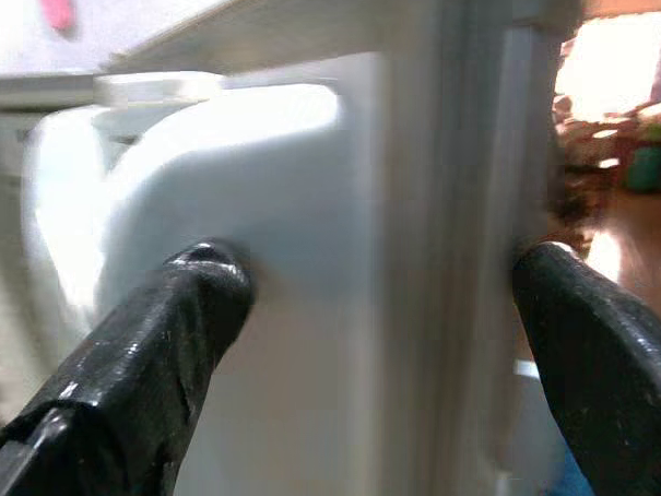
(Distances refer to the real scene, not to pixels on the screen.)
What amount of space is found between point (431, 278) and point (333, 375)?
0.04 metres

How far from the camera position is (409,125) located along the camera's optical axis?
0.09m

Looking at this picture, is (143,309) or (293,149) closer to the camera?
(143,309)

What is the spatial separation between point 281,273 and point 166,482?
0.05 m

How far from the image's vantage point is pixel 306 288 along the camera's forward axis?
104 mm

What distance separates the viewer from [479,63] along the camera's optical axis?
0.288 ft

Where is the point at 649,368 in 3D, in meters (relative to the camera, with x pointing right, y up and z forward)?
(0.044, -0.016, 0.059)

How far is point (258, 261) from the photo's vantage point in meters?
0.10

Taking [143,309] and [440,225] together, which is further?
[440,225]

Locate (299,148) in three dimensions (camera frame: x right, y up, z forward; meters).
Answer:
(-0.007, 0.022, 0.096)

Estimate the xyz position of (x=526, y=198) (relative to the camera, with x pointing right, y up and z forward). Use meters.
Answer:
(0.043, 0.011, 0.097)

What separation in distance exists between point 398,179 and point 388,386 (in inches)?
2.07

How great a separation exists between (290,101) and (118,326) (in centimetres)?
6.4

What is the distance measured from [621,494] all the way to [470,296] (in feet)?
0.15

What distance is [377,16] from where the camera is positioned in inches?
3.50

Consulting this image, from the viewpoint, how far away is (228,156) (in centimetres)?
9.6

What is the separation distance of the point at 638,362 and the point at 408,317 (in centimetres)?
4.9

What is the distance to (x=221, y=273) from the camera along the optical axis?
8.9 cm

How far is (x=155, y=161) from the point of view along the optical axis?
96 mm

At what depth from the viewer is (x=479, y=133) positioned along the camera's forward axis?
0.09m

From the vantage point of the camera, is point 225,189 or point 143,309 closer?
point 143,309
